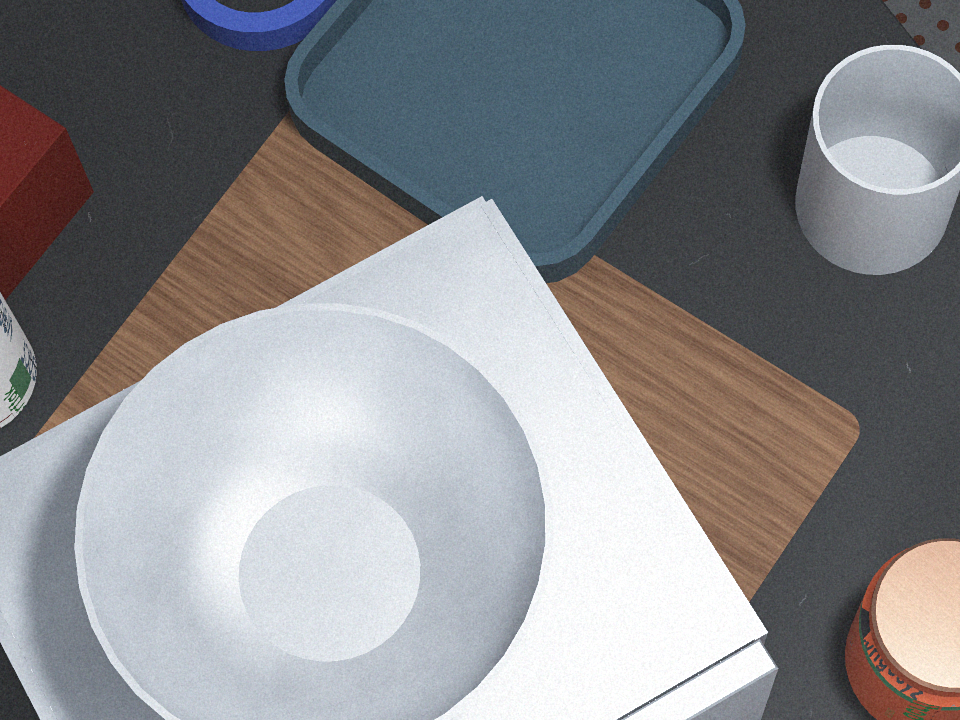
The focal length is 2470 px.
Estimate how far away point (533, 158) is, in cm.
145.1
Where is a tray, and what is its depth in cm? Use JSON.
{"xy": [514, 105], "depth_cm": 146.3}
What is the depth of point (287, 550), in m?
1.018
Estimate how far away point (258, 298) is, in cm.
142.9
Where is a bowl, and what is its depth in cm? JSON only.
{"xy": [314, 523], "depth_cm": 102.2}
